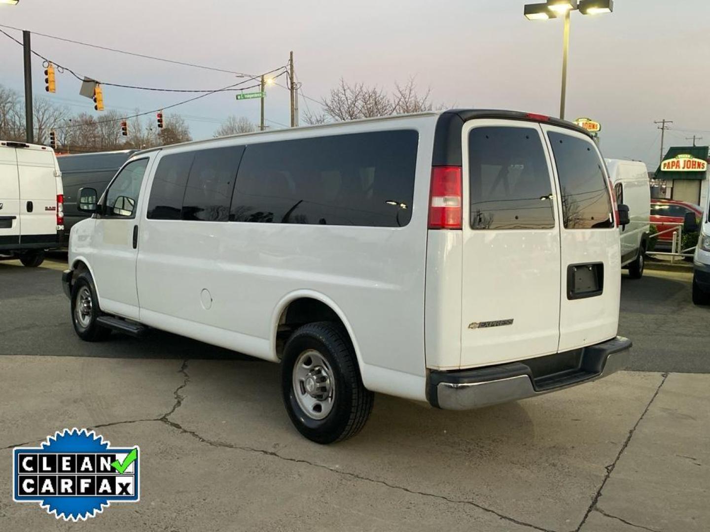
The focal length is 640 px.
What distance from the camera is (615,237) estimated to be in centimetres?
462

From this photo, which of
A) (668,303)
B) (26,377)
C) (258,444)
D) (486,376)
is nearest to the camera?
(486,376)

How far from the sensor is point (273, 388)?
565 centimetres

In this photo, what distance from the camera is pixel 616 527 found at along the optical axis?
10.8 ft

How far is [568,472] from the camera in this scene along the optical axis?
3.97 m

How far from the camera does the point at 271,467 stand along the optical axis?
3.98 m

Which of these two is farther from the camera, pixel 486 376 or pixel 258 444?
pixel 258 444

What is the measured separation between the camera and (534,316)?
3980 mm

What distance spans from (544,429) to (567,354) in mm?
758

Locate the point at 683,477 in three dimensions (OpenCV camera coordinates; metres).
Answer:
(2.01, 1.29, 3.91)

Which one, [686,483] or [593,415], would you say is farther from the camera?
[593,415]

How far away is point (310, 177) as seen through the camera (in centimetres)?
450

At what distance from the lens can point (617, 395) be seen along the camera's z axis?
5.53m

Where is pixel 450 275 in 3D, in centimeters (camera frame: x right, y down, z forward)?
(54, 5, 359)

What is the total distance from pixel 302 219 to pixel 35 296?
754 cm

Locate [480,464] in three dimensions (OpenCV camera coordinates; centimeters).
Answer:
(80, 127, 409)

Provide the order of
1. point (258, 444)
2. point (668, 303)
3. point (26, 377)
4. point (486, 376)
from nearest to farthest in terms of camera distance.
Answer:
point (486, 376) → point (258, 444) → point (26, 377) → point (668, 303)

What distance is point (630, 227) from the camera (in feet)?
40.3

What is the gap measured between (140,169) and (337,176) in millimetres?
2903

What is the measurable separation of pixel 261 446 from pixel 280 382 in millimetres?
639

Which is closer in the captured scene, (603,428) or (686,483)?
(686,483)

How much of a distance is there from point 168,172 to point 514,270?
3.50 meters

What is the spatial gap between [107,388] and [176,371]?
0.75 m
